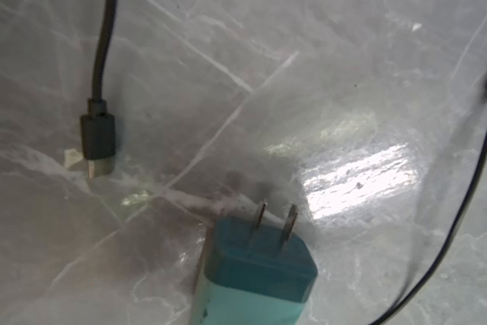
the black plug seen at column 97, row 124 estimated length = 2.6 centimeters.
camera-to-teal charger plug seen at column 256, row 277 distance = 9.6 centimeters.
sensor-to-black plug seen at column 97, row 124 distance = 9.0 centimeters.
